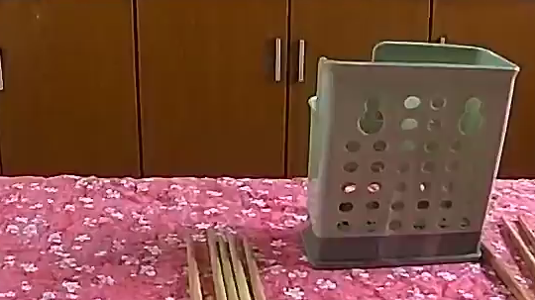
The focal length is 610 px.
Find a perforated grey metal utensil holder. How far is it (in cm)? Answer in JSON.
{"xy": [407, 127], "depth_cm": 37.1}
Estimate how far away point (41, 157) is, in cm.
160.0
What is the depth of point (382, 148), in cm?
37.8
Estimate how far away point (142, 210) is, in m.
0.494
